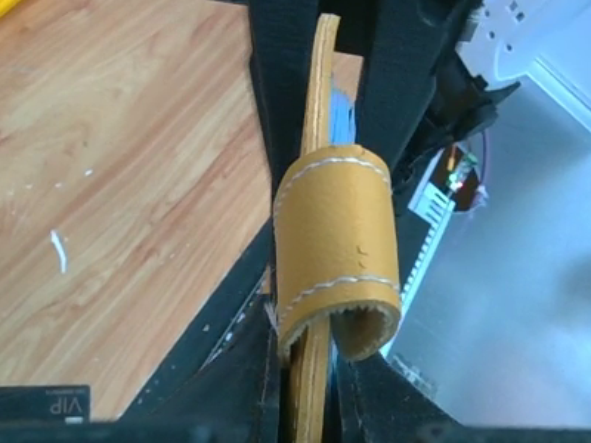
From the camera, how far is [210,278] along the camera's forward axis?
52.3 centimetres

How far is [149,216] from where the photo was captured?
0.522 metres

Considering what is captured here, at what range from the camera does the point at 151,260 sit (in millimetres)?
507

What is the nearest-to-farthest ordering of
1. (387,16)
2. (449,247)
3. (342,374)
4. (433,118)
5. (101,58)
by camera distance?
(342,374)
(387,16)
(101,58)
(433,118)
(449,247)

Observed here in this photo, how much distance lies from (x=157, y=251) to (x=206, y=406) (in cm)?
44.0

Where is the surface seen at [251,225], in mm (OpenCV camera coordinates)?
(-38, 3, 562)

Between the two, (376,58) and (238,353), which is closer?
(238,353)

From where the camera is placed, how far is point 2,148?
19.35 inches

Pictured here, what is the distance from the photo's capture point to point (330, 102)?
0.128 m

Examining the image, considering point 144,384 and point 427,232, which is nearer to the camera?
point 144,384

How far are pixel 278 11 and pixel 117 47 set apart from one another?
1.590ft

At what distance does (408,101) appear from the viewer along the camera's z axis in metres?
0.137

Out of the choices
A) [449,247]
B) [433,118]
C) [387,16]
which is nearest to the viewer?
[387,16]

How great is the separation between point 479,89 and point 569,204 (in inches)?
12.01

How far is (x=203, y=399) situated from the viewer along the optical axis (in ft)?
0.283

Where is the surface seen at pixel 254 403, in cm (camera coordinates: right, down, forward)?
(-0.5, 2.5, 8.6)

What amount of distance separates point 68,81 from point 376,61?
1.522 feet

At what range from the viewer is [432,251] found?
0.642 metres

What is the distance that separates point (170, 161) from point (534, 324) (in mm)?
408

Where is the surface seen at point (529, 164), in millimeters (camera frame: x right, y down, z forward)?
(287, -70, 774)

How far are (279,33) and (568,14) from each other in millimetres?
422

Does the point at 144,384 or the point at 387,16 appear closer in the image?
the point at 387,16

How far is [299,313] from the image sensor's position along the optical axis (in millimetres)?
98
